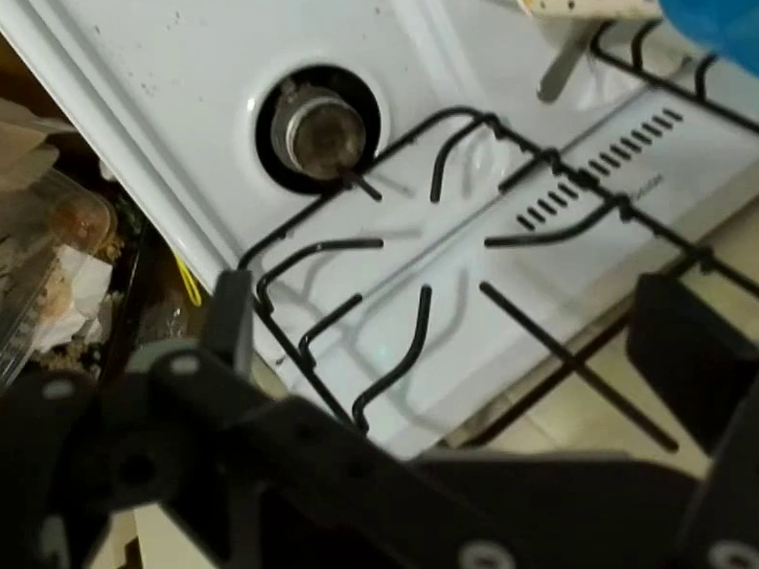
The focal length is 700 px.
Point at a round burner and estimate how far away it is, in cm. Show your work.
Location: (320, 120)
Edge pixels: (262, 162), (372, 93)
Apparent size = √((372 − 262)² + (162 − 93)²) = 130 px
Real size ≈ 10.0 cm
Distance from the camera = focal length × real size / apparent size = 700 × 10.0 / 130 = 53.8 cm
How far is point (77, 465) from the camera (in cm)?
9.9
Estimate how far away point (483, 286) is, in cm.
52.4
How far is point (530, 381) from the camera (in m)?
0.529
